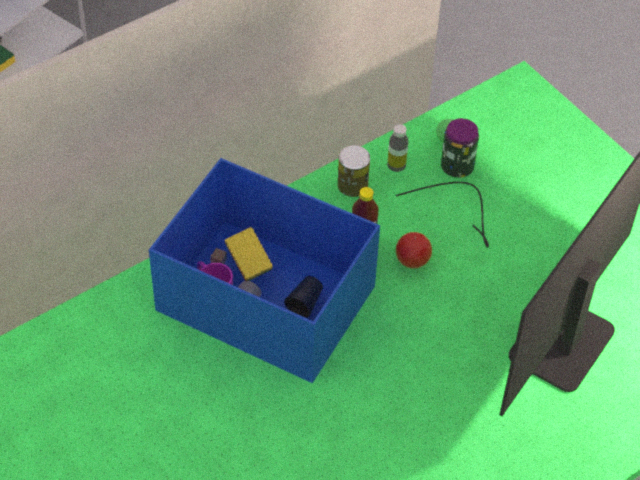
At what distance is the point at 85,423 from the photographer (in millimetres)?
3070

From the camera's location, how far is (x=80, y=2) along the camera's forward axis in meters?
4.477

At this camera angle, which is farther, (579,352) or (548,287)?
(579,352)

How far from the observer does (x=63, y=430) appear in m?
3.058

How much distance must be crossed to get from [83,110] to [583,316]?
1.253 m

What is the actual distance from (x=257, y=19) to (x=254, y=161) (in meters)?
0.516

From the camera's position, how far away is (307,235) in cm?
329.0

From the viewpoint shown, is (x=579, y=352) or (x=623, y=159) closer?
(x=579, y=352)

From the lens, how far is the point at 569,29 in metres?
4.978

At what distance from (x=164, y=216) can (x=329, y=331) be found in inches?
37.15

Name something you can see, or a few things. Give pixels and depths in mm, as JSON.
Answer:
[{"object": "bottle", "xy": [398, 149], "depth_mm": 3466}, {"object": "jar", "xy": [460, 148], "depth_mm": 3433}]

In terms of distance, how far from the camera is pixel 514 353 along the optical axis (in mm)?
2820

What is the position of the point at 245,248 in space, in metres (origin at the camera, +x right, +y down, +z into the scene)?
(-0.166, 0.019, 3.246)

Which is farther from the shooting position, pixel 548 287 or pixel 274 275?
pixel 274 275

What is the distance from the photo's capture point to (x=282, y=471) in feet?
9.872

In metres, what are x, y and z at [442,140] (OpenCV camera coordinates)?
(0.300, -0.244, 3.564)

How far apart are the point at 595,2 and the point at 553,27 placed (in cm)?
20.6

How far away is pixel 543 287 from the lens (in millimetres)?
2751
